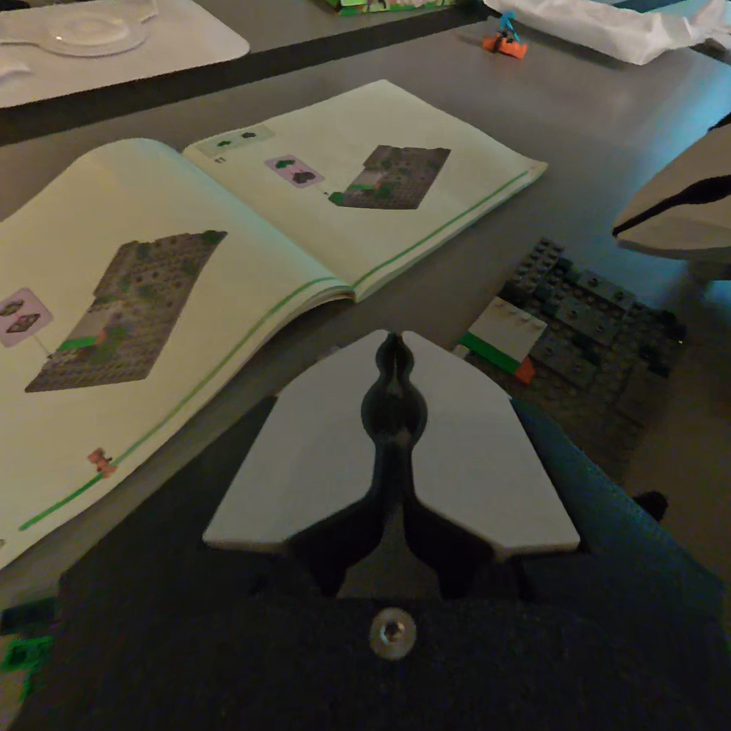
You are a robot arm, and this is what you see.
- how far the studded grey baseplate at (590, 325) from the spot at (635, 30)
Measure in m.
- 0.375 m.
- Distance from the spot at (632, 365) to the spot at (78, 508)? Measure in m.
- 0.259 m.
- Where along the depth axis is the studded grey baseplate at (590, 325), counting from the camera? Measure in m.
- 0.207 m.
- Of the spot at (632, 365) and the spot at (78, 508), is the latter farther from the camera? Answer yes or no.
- No.
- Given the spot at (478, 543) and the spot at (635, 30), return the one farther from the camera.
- The spot at (635, 30).
